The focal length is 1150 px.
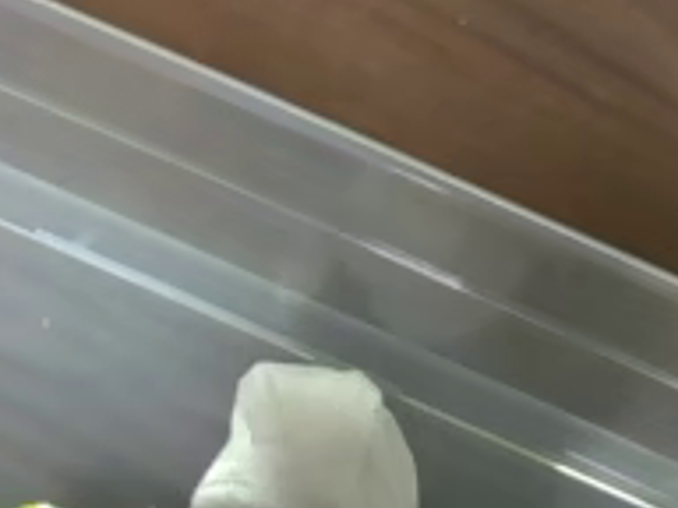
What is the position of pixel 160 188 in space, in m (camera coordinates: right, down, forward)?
(-0.041, -0.015, 0.284)

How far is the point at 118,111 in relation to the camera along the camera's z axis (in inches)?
10.08

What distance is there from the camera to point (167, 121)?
0.825 feet

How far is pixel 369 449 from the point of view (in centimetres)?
26.9

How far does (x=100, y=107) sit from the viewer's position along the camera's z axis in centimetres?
25.9

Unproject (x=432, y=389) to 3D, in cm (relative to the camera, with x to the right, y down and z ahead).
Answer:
(2.6, 3.7, 31.1)

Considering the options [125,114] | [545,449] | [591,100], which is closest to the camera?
[125,114]

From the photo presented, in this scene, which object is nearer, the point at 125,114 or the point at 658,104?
the point at 125,114

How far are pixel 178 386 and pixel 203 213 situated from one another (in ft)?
0.174

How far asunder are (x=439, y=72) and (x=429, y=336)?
0.366 ft

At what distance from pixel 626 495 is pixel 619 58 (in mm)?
152

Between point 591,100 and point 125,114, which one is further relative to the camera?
point 591,100

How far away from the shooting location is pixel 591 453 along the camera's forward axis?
0.300 meters

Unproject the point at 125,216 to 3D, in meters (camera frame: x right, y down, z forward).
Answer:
(-0.055, -0.009, 0.315)

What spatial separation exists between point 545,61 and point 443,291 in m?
0.140

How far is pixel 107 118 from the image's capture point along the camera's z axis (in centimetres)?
26.0

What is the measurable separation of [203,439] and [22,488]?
45 mm

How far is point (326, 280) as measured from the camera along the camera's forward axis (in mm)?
289

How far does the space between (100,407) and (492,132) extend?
0.470 ft

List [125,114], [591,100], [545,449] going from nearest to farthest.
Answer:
1. [125,114]
2. [545,449]
3. [591,100]

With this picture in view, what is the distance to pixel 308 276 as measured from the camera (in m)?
0.292

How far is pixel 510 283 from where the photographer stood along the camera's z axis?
9.64 inches
